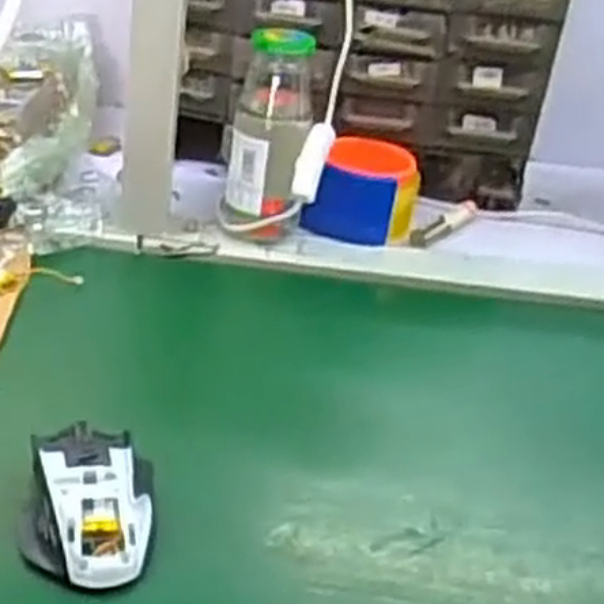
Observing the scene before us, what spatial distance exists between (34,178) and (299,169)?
219 mm

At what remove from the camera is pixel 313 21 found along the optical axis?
3.050ft

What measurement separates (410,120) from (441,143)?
0.116 ft

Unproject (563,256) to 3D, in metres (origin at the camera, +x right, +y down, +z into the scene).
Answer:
(0.221, -0.040, 0.978)

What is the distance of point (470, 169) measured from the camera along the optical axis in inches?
40.90

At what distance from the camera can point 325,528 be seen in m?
0.62

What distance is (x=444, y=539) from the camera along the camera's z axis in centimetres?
63.1

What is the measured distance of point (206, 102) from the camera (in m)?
0.97

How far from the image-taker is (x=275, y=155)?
0.86 m

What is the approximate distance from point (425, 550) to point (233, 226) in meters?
0.36

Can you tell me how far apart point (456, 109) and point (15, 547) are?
564mm

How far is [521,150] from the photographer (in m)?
0.98

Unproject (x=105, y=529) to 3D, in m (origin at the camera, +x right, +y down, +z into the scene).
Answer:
(-0.104, 0.120, 0.570)

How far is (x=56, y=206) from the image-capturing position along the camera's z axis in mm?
875

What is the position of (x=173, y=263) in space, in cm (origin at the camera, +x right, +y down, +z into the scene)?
(-10.5, -3.2, 88.7)

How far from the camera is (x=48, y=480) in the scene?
574 mm
